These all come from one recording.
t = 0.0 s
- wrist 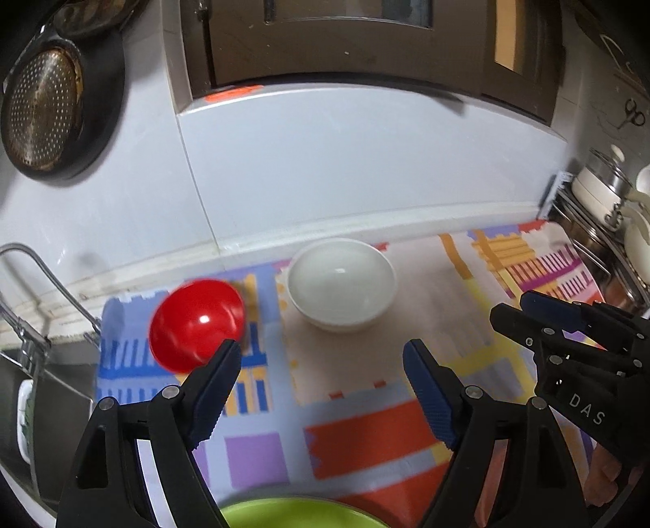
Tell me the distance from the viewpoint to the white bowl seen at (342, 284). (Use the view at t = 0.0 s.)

Looks like 0.329 meters.

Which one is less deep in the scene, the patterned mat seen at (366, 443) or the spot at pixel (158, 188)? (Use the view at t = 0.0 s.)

The patterned mat seen at (366, 443) is closer to the camera.

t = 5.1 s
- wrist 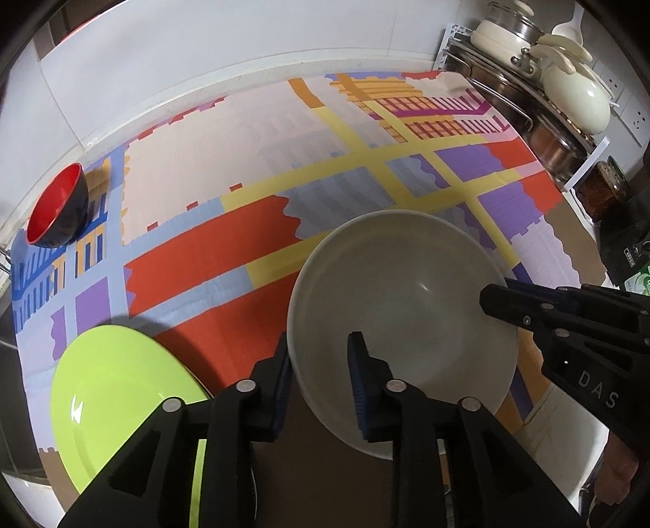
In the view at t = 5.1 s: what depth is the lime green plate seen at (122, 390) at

The depth is 0.141 meters.

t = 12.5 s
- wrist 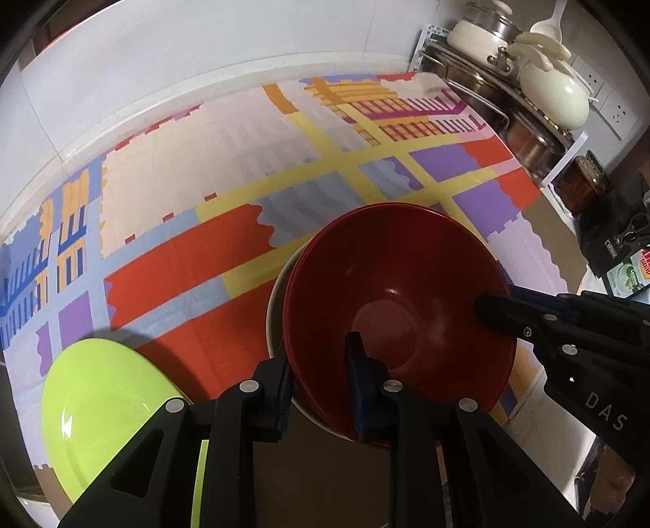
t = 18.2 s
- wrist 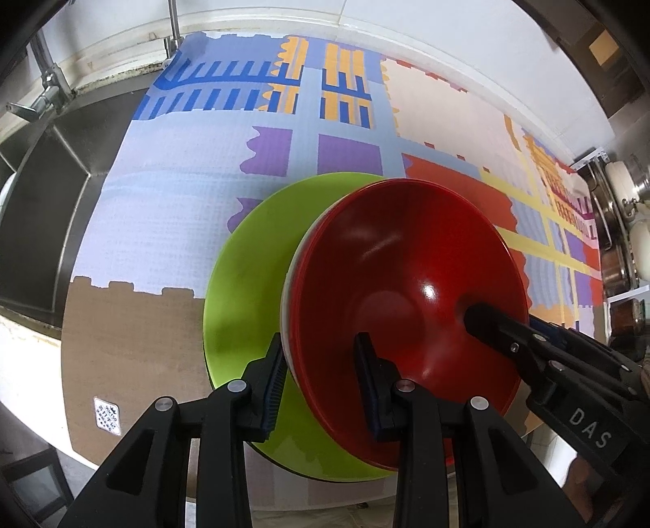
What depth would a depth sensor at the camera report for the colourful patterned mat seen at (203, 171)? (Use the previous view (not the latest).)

About 0.234 meters from the camera.

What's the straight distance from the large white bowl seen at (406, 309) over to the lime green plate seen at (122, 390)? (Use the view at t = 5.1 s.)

The distance is about 0.231 meters.

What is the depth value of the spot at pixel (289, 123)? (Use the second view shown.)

About 0.269 meters.

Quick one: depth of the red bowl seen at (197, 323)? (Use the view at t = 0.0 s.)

0.272 meters from the camera.

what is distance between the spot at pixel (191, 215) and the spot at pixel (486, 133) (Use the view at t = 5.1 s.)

About 0.464 meters, straight-line.

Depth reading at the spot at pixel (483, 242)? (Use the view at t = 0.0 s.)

Maybe 0.384 meters.

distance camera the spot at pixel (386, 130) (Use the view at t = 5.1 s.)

Depth: 0.277 meters.

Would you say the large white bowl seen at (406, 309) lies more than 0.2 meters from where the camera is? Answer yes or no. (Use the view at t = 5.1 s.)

No.

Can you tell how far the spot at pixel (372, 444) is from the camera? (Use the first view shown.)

Roughly 0.203 meters.

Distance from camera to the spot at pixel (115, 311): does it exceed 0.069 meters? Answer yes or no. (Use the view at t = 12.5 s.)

Yes.

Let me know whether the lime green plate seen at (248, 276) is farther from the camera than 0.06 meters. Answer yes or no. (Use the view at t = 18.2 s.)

Yes.

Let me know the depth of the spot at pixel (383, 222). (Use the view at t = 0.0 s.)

Maybe 0.359 meters.

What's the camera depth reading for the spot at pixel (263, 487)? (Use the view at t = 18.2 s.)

It's roughly 0.125 meters from the lens.

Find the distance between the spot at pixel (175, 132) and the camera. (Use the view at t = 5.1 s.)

It's about 0.255 meters away.

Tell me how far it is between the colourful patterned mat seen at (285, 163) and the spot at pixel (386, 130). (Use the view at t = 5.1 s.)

I'd say 0.145 meters.

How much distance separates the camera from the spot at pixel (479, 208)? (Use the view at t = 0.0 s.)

The camera is 0.385 meters from the spot at pixel (479, 208).

